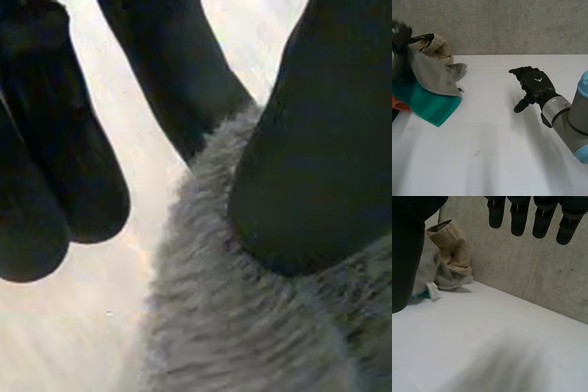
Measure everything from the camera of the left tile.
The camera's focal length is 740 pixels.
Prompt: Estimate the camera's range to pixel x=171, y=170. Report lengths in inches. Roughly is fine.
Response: 21 in

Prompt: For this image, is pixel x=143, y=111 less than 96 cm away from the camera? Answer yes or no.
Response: yes

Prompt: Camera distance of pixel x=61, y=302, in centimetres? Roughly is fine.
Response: 50 cm

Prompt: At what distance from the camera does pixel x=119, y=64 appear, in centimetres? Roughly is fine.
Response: 52 cm

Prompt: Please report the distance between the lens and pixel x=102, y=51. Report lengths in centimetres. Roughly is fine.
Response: 51 cm

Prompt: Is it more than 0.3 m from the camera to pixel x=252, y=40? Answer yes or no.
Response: yes

